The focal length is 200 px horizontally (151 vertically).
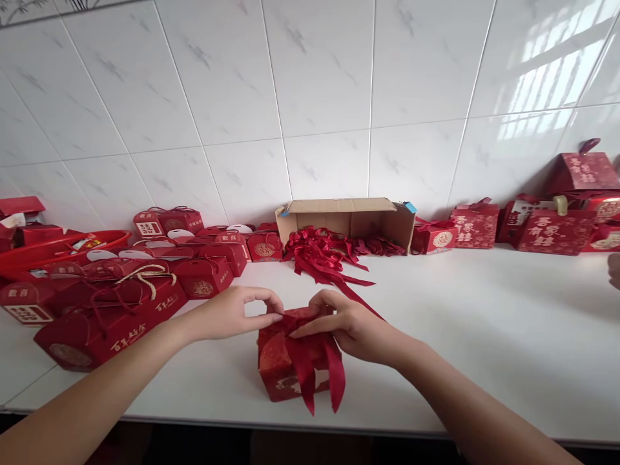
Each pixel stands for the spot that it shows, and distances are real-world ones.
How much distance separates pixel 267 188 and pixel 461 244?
65.1cm

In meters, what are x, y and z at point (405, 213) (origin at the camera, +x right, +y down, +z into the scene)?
(0.255, -0.067, 0.566)

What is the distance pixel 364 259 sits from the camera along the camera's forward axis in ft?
1.974

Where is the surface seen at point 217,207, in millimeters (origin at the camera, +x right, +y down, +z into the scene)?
(-337, -121, 727)

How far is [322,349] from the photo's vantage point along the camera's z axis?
22.4 cm

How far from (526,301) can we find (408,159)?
1.720 feet

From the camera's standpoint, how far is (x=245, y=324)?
22.3 cm

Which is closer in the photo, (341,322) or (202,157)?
(341,322)

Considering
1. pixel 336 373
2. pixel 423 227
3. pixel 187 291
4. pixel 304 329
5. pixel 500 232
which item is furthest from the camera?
pixel 500 232

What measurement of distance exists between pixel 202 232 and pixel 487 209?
88.8 centimetres

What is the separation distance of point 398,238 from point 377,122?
437 mm

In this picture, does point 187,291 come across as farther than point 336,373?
Yes

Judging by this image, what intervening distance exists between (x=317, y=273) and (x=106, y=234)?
0.893 metres

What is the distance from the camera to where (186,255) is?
20.52 inches

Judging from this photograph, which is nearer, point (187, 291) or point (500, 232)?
point (187, 291)

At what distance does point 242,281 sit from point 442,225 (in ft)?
4.088

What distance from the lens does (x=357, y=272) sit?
532 millimetres

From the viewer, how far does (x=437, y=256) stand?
0.590 meters

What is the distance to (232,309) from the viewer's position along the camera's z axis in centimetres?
22.7

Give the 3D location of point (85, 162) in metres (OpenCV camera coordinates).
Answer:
(-0.768, -0.317, 0.657)

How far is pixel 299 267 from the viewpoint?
55.9cm

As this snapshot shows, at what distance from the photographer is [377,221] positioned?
70.2 centimetres

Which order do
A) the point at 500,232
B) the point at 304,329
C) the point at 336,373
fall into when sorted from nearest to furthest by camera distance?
the point at 336,373 < the point at 304,329 < the point at 500,232
